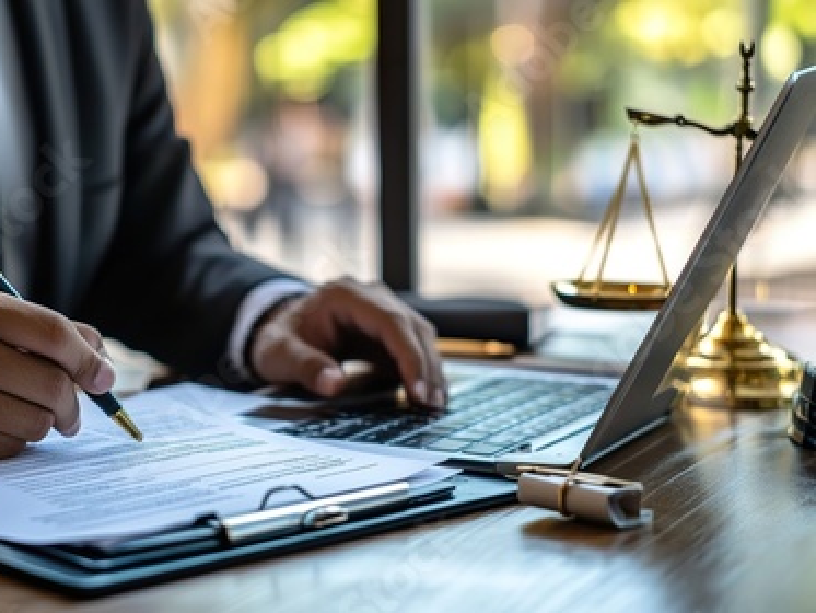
Distance of the fountain pen at (x=3, y=285) from the lens?
Answer:
964 mm
Does the laptop keyboard appear closer to the camera than the black clipboard in this picture?
Answer:
no
Of the spot at pixel (x=475, y=526) and the spot at pixel (x=342, y=347), which lies nearer to the camera?
Answer:
the spot at pixel (x=475, y=526)
Where along the depth axis is the clipboard clip at (x=318, y=511), counting from the camera?
Answer:
840 mm
the depth at the printed document?
Answer:
900 mm
